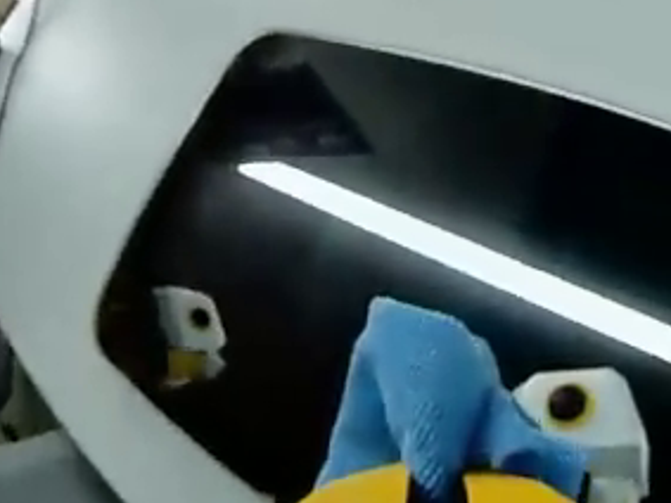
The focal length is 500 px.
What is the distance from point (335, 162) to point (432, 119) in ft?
0.121

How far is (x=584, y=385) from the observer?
11.6 cm

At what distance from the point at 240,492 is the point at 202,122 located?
0.150 meters

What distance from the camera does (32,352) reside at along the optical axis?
0.234 meters

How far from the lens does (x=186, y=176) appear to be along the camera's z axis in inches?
8.05

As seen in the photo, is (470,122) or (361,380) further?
(470,122)

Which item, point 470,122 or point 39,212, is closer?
point 470,122

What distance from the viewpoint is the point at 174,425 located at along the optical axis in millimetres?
172

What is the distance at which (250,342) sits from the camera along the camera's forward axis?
167mm

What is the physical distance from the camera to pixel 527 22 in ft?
0.532

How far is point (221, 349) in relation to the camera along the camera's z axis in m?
0.171

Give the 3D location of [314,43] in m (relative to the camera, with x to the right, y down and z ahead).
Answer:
(-0.011, -0.086, 0.197)

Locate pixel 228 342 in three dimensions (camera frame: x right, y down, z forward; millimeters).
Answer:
(-38, 32, 171)

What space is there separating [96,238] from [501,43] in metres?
0.203

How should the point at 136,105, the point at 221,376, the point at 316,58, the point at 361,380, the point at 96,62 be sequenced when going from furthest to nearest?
1. the point at 96,62
2. the point at 136,105
3. the point at 316,58
4. the point at 221,376
5. the point at 361,380

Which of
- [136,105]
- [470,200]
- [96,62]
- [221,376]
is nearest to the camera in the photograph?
[470,200]

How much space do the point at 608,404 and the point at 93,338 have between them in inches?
8.15

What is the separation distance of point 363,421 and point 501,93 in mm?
111

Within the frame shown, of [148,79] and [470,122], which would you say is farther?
[148,79]

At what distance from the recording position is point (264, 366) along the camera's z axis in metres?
0.162

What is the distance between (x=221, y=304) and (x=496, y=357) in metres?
0.097

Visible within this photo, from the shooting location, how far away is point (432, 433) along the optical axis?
4.05 inches

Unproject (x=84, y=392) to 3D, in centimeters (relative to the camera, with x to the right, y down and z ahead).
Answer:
(-11.8, 6.4, 20.5)
